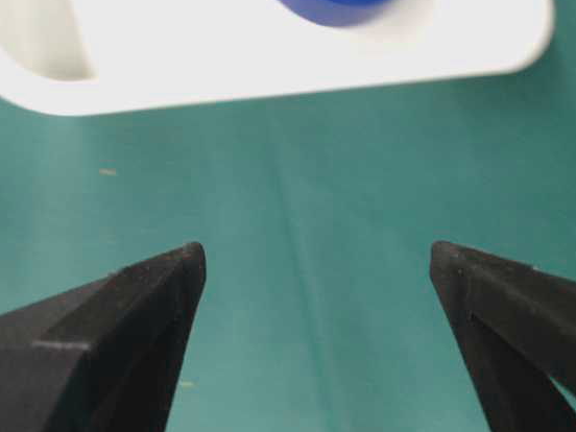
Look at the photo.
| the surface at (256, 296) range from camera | 26 cm |
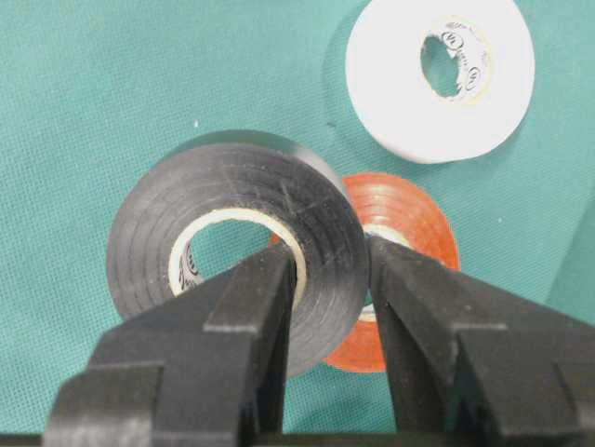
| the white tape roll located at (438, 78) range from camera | 25 cm |
